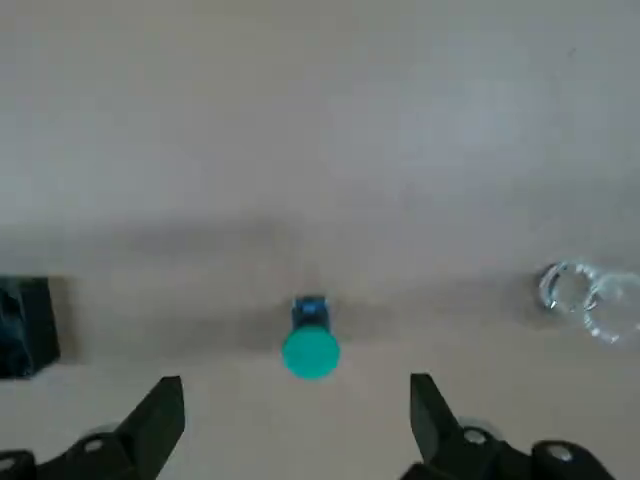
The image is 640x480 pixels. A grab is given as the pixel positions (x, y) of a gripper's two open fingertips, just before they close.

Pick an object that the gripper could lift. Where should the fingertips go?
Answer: [[271, 336], [351, 337]]

